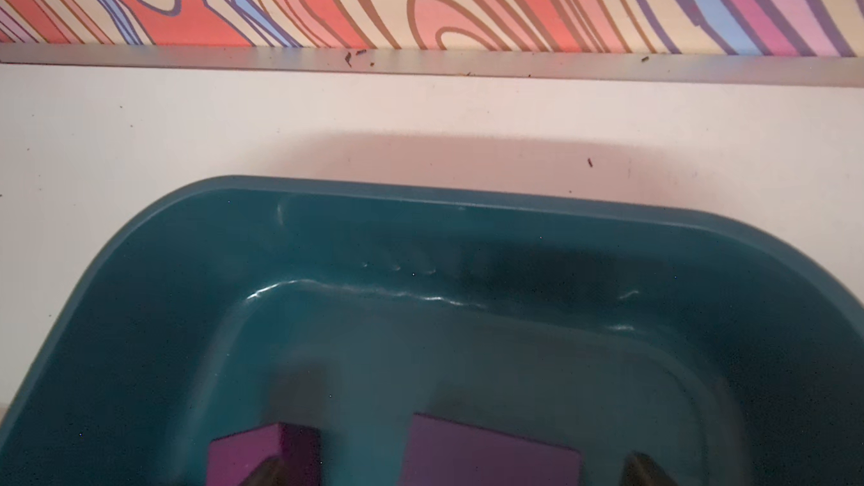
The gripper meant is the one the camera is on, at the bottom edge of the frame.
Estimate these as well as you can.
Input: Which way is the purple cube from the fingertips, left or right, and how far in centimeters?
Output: left 7.7
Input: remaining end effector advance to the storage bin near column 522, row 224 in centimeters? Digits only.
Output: 6.3
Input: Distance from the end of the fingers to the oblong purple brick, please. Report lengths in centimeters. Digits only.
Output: 5.9
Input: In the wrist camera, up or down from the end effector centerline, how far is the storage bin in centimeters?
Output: up 2.9
